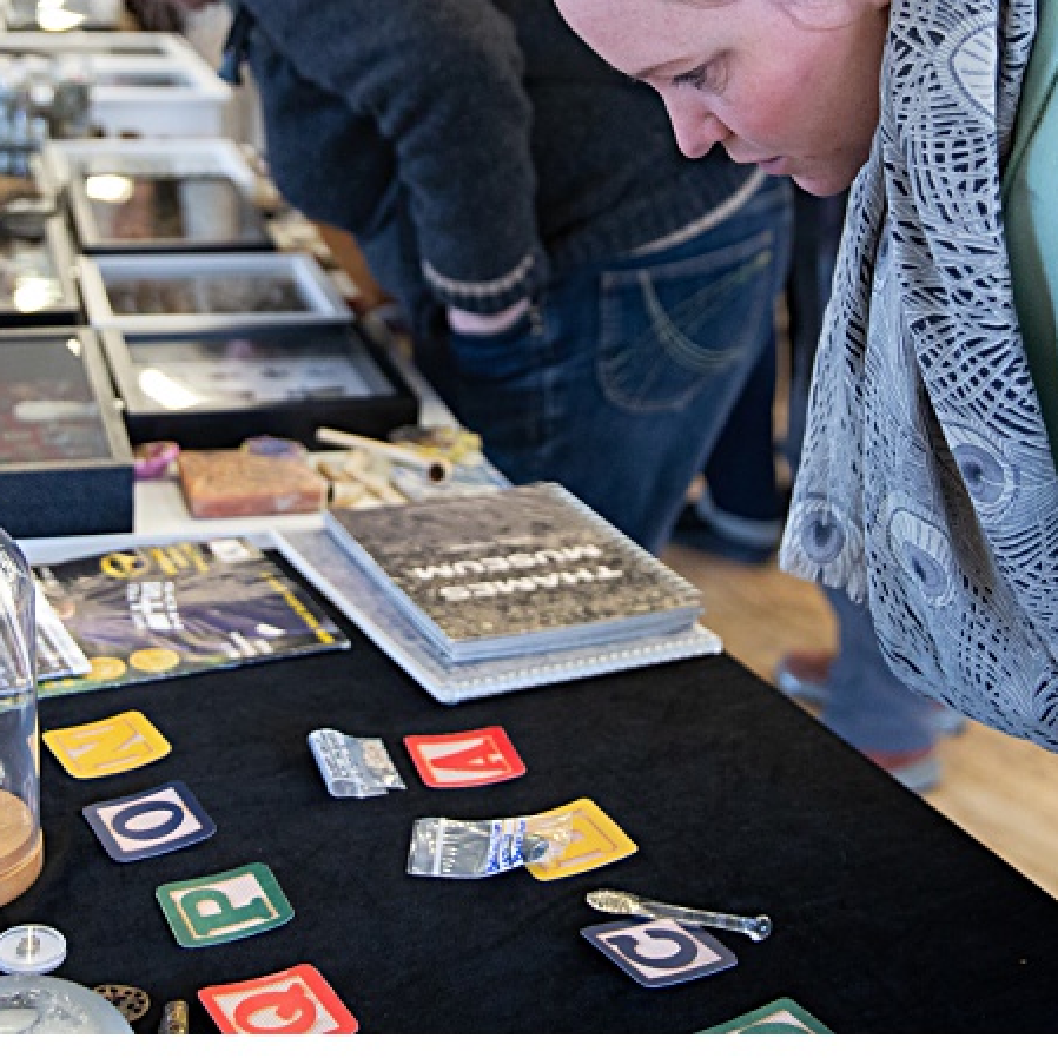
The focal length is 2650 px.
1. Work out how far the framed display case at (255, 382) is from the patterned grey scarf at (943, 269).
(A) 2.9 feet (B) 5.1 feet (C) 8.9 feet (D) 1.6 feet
(A) 2.9 feet
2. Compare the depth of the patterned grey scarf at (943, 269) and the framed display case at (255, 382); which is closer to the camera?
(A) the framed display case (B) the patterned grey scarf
(B) the patterned grey scarf
